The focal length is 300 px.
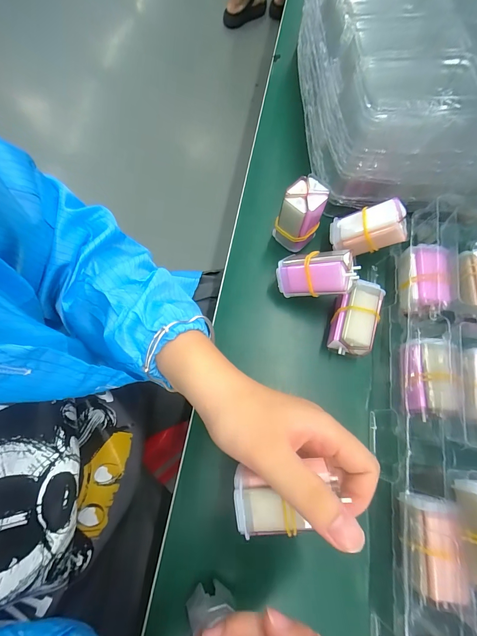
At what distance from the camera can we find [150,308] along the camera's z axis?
0.753ft

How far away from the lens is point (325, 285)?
240 millimetres

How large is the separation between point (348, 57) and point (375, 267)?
184mm

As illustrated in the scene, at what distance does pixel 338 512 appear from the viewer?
146mm

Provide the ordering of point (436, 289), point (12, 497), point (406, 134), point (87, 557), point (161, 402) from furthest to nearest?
point (161, 402)
point (87, 557)
point (436, 289)
point (406, 134)
point (12, 497)

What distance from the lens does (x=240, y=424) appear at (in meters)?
0.179

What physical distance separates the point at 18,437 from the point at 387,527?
0.273 m

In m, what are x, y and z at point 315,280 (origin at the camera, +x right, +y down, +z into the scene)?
(0.063, -0.031, 0.244)

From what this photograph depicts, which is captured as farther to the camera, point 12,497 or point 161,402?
point 161,402

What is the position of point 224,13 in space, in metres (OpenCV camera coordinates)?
(-0.068, -1.464, 1.422)

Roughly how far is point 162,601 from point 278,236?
32.2cm

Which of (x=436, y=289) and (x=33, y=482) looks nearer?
(x=33, y=482)

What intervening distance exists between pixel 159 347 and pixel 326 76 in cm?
29.8

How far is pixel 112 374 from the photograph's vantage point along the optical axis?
0.222m

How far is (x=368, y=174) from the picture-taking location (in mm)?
254

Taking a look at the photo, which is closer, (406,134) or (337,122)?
(406,134)

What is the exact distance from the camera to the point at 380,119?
0.708ft

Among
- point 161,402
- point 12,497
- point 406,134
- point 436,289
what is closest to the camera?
point 12,497

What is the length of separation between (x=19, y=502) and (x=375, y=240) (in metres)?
0.327

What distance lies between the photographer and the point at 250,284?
0.297 m

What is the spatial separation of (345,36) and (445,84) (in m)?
0.094

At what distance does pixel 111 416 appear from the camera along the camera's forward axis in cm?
30.1

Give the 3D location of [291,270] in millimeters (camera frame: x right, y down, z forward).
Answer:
(46, -41, 255)
